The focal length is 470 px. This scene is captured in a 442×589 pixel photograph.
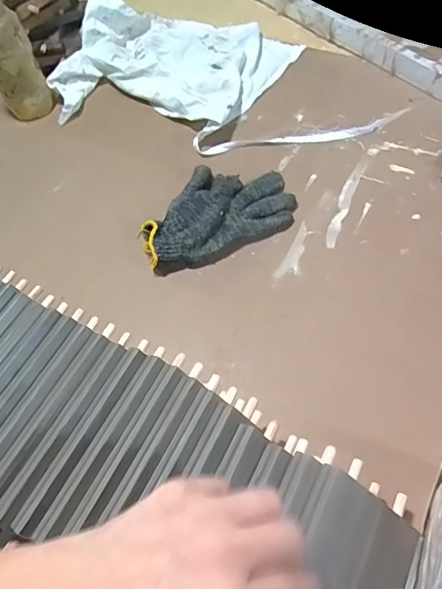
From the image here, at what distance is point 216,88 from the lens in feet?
2.227

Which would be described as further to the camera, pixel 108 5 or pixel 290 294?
pixel 108 5

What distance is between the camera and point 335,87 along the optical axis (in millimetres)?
687

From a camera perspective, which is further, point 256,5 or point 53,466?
point 256,5

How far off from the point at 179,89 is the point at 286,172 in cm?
21.2

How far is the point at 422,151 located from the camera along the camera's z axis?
597mm

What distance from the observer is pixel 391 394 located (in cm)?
45.6

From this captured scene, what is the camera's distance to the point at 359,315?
501mm

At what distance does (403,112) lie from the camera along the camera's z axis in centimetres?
63.2

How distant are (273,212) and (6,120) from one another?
46.0 cm

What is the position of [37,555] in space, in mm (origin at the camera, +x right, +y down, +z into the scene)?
(-94, 133, 241)

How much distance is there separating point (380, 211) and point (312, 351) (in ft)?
0.663

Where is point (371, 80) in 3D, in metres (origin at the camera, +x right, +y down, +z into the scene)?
(0.223, -0.317, 0.682)

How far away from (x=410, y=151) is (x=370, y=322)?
254mm

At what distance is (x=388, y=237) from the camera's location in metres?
0.540

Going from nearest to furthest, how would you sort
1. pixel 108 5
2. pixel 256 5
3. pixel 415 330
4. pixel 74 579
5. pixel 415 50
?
pixel 74 579, pixel 415 330, pixel 415 50, pixel 108 5, pixel 256 5

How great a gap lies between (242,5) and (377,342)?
67.3cm

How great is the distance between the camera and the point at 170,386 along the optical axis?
369 mm

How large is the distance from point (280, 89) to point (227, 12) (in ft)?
0.828

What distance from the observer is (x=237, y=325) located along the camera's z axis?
50.1cm

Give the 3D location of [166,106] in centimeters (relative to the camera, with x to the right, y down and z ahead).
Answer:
(-8.0, -27.7, 68.1)

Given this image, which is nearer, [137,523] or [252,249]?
[137,523]

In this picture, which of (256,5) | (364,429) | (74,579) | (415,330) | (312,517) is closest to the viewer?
(74,579)
